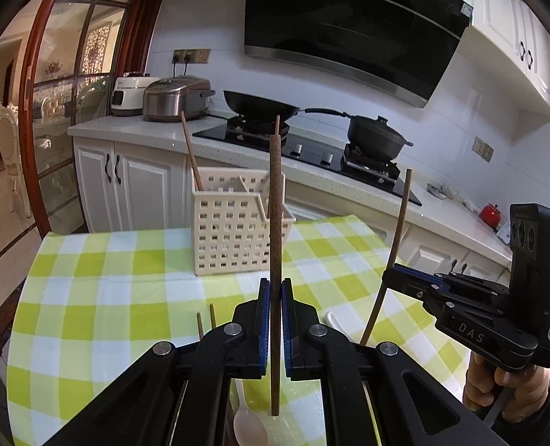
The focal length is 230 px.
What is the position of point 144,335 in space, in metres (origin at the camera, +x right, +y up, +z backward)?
(-0.163, -0.139, -0.220)

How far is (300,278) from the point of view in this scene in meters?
0.375

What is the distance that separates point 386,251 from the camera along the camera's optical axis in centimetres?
51.3

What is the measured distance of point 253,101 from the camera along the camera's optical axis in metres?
0.687

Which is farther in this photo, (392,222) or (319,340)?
(392,222)

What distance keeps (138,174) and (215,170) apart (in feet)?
2.010

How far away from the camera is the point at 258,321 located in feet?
0.276

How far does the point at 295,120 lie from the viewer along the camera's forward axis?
1.064 metres

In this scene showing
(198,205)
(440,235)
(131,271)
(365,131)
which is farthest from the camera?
(365,131)

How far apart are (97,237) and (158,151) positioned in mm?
438

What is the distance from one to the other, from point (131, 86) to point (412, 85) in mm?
1342

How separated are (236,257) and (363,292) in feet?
0.779

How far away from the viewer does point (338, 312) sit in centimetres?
32.7

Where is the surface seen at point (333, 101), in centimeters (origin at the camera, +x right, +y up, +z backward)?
(28.7, 60.1, -97.1)

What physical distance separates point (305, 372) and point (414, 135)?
1243 millimetres

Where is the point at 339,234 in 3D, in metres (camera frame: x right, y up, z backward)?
(0.156, -0.027, -0.528)

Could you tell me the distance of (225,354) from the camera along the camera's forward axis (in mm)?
67

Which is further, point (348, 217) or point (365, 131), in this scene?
point (365, 131)

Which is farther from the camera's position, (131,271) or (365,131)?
(365,131)

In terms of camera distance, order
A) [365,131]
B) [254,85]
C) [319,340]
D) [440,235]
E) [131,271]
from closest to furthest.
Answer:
[319,340], [131,271], [440,235], [365,131], [254,85]

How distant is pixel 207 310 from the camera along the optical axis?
28.0 cm

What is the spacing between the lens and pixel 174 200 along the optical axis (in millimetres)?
757

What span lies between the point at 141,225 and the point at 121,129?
425 millimetres
